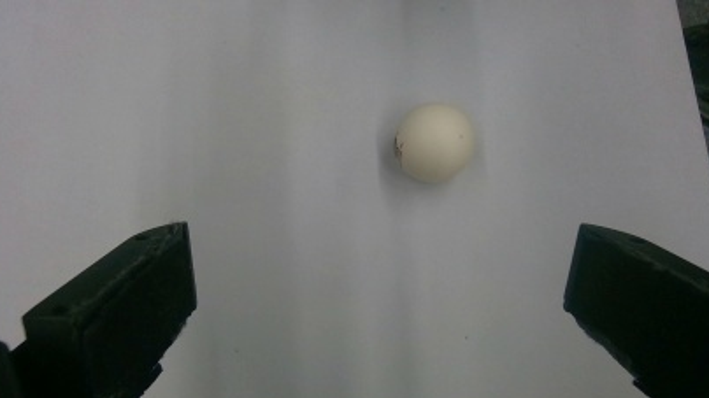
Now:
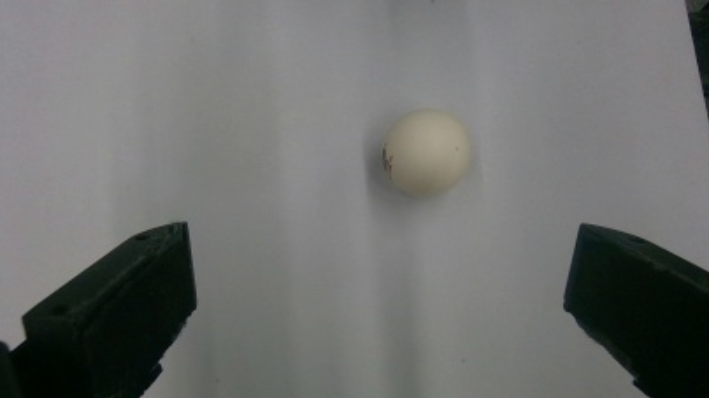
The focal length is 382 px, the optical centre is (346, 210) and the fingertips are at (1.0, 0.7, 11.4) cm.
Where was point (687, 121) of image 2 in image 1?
[681, 120]
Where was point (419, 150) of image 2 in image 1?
[427, 139]
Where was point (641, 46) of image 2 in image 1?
[637, 51]
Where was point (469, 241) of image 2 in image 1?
[473, 227]
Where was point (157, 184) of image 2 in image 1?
[178, 182]
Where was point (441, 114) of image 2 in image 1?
[447, 108]
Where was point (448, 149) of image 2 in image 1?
[453, 138]
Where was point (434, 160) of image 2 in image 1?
[440, 148]
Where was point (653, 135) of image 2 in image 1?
[649, 133]
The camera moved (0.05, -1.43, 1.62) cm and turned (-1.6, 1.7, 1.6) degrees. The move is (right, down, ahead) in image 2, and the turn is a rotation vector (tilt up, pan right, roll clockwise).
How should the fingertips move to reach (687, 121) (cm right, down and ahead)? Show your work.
Match in image 1: (681, 120)
Lens distortion: small
Without the rotation = (681, 120) rotated by (1.6, -1.7, -1.6) degrees = (661, 102)
Shift in x = 661 − 687 = -26 px
Pixels from centre = 661 − 346 = 315 px
Depth = (focal length × move right − pixels from centre × move ahead) ÷ shift = (382 × 0.05 − 315 × 1.62) ÷ (-26) = (19.1 − 510.3) ÷ (-26) = -491.2 ÷ (-26) = 18.9 cm
Right of the camera = (x − centre x) × depth ÷ focal length = (687 − 346) × 18.9 ÷ 382 = 16.9 cm
Down from the camera = (y − centre y) × depth ÷ focal length = (121 − 210) × 18.9 ÷ 382 = -4.4 cm
From the fingertips = (right, down, depth) − fingertips = (16.9, -4.4, 18.9) − (1.0, 0.7, 11.4) = (15.9, -5.1, 7.5) cm
Between the fingers? no
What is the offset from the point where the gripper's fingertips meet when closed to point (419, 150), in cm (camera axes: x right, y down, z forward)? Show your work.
Match in image 1: (427, 139)
Lens distortion: small
Without the rotation = (427, 139) rotated by (1.6, -1.7, -1.6) degrees = (413, 126)
Shift in y = 126 − 150 = -24 px
Pixels from centre = 126 − 210 = -84 px
Depth = (focal length × move down − pixels from centre × move ahead) ÷ shift = (382 × (-1.43) − (-84) × 1.62) ÷ (-24) = (-546.26 − (-136.08)) ÷ (-24) = -410.18 ÷ (-24) = 17.1 cm
Right of the camera = (x − centre x) × depth ÷ focal length = (419 − 346) × 17.1 ÷ 382 = 3.3 cm
Down from the camera = (y − centre y) × depth ÷ focal length = (150 − 210) × 17.1 ÷ 382 = -2.7 cm
From the fingertips = (right, down, depth) − fingertips = (3.3, -2.7, 17.1) − (1.0, 0.7, 11.4) = (2.3, -3.4, 5.7) cm
Between the fingers? no
